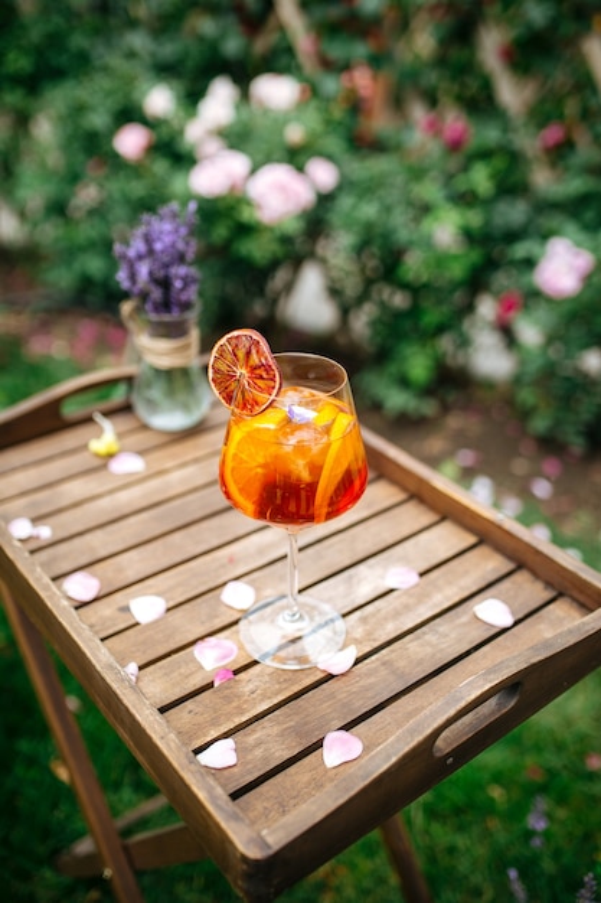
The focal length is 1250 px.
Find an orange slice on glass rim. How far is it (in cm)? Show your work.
Position in the image: (244, 371)
Edges: (234, 329), (254, 414)
Apparent size = sqrt((254 - 234)**2 + (414 - 329)**2) = 87 px
Actual size ~ 5.9 cm
Depth = focal length * actual size / apparent size = 1250 * 5.9 / 87 = 84.8 cm
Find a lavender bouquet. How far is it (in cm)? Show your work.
Position in the image: (162, 261)
Edges: (156, 315), (167, 204)
Apparent size = sqrt((167 - 156)**2 + (315 - 204)**2) = 112 px
Actual size ~ 9.7 cm
Depth = focal length * actual size / apparent size = 1250 * 9.7 / 112 = 108.3 cm
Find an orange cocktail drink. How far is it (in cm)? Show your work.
Position in the image: (288, 476)
Edges: (257, 332), (303, 667)
Apparent size = sqrt((303 - 257)**2 + (667 - 332)**2) = 338 px
Actual size ~ 22.8 cm
Depth = focal length * actual size / apparent size = 1250 * 22.8 / 338 = 84.3 cm
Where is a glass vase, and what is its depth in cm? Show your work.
Position in the image: (167, 369)
Edges: (157, 315), (177, 430)
Apparent size = sqrt((177 - 157)**2 + (430 - 315)**2) = 117 px
Actual size ~ 10.5 cm
Depth = focal length * actual size / apparent size = 1250 * 10.5 / 117 = 112.2 cm
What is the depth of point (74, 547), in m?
0.995
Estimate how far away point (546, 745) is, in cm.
128.0
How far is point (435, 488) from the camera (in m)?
1.042
